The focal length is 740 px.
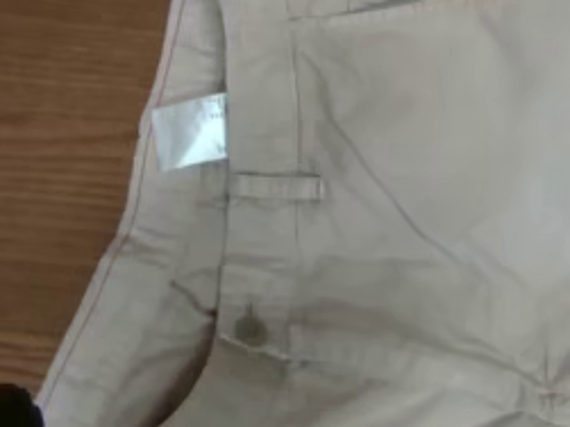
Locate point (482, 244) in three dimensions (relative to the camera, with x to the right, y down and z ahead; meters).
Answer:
(0.115, 0.018, 0.421)

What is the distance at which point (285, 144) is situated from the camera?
0.433 meters

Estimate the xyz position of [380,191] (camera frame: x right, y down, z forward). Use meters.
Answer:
(0.056, -0.013, 0.427)

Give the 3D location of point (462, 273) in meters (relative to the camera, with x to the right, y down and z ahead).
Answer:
(0.103, 0.035, 0.421)

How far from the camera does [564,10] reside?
1.383 feet

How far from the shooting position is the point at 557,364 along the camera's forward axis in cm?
41.4

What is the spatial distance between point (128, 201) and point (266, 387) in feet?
0.434

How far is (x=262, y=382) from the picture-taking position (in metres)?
0.429

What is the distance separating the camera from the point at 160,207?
1.441 feet

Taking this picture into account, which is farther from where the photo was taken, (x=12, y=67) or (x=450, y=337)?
(x=12, y=67)

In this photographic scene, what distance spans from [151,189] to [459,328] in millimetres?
195

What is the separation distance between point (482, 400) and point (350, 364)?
7.8cm

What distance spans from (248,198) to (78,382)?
139 mm

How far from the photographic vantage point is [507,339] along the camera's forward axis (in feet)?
1.369

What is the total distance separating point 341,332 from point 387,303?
0.031 m

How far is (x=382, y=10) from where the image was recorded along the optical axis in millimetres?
430

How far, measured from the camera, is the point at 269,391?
42.9cm

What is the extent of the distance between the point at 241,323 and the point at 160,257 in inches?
2.36

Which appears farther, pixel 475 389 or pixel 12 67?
pixel 12 67

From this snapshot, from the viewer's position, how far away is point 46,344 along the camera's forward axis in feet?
1.450
